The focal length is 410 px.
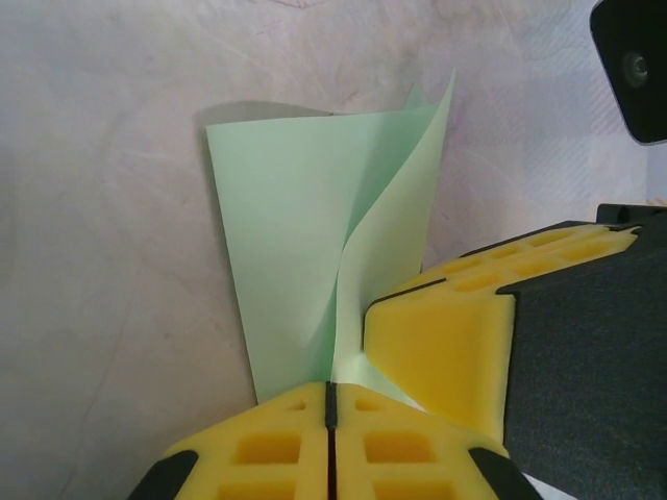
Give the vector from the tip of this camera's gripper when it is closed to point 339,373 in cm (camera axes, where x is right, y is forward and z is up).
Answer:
(0.2, 0.8, 0.5)

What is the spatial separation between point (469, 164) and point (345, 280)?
0.256ft

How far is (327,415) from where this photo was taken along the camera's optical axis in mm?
73

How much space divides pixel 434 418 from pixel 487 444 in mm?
11

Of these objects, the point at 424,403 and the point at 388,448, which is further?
the point at 424,403

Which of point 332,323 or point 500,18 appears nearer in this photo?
point 332,323

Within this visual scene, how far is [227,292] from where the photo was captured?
0.079 m

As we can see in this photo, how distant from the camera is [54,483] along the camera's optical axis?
0.060 metres

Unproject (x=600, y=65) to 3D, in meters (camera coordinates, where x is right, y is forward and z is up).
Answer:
(0.188, 0.279, 0.129)

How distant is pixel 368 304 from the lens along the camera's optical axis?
0.107 meters

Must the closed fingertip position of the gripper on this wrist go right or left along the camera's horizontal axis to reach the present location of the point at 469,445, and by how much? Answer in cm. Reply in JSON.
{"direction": "right", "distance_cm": 2.1}

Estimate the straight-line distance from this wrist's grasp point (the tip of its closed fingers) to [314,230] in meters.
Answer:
0.040

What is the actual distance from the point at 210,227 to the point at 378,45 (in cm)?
6.9

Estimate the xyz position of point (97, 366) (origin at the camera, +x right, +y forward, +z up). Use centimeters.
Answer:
(-3.6, 6.3, -1.8)

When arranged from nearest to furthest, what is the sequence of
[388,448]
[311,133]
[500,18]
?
[388,448] < [311,133] < [500,18]

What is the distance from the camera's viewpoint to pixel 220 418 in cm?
8.0

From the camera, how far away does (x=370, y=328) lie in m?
0.104

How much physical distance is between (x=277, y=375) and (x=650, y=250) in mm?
77

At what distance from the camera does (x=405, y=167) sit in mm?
115

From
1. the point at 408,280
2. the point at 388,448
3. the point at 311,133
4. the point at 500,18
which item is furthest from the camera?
the point at 500,18

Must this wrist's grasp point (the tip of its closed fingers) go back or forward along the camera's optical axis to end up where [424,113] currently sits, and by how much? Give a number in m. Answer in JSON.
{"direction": "forward", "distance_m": 0.030}

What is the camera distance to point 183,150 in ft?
0.235

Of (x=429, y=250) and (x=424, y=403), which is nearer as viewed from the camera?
(x=424, y=403)

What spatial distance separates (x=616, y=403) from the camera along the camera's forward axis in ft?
0.249

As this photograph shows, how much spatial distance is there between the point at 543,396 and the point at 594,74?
0.905 ft

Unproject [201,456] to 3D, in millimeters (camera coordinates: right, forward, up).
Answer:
(-19, 61, -31)

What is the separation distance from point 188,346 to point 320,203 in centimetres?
4.2
